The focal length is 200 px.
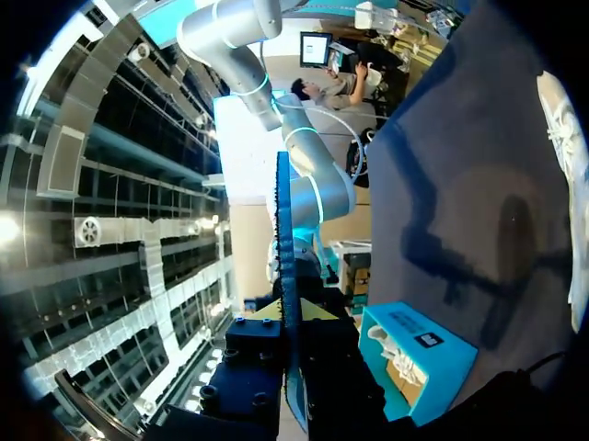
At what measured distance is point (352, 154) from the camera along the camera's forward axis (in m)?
1.567

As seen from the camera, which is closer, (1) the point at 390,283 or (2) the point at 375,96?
(1) the point at 390,283

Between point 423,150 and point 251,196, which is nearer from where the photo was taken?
point 423,150

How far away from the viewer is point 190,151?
520.0 cm

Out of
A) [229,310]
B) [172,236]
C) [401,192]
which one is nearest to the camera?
[401,192]

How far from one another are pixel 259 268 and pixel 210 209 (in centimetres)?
488.1

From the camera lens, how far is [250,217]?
2246 mm

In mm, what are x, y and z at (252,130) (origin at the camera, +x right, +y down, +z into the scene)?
(-363, -859, 1597)

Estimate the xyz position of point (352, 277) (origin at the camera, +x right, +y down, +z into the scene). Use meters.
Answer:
(0.612, 0.533, 1.896)

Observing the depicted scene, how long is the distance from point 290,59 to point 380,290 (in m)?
2.805

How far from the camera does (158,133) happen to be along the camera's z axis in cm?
376.8

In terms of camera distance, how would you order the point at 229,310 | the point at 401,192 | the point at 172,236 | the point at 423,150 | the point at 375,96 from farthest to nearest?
the point at 229,310
the point at 172,236
the point at 375,96
the point at 401,192
the point at 423,150

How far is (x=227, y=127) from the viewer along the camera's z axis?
1552 mm

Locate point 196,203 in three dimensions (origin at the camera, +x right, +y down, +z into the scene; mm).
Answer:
(-3136, -714, 5795)

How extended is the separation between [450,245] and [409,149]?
0.321 m

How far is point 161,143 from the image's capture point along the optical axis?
3942mm

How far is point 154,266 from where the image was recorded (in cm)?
355.4

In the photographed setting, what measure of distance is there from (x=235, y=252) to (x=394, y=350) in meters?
2.196

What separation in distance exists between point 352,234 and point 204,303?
541.6cm

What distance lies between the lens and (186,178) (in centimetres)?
517.6

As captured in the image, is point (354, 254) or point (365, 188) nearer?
point (354, 254)

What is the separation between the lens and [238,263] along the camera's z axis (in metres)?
2.366

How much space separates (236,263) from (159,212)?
3511mm
